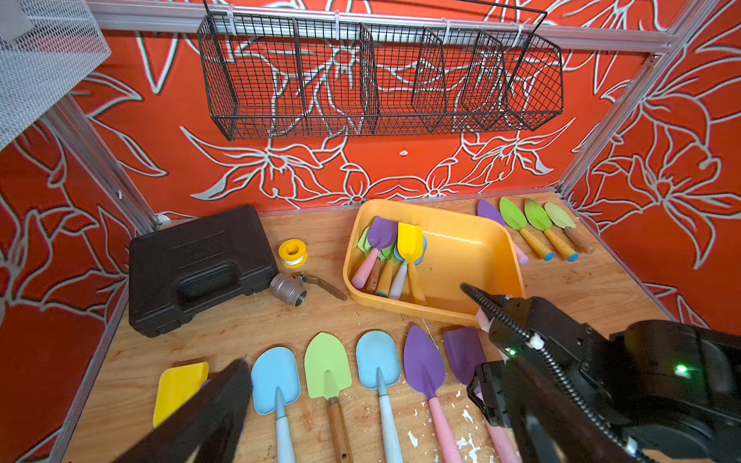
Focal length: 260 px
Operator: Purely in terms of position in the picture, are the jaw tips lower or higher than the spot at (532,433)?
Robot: higher
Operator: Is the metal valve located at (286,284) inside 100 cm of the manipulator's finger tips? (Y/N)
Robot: Y
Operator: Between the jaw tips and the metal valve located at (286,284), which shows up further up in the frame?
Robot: the metal valve located at (286,284)
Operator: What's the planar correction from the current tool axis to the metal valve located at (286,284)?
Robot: left 16.8 cm, down 23.3 cm
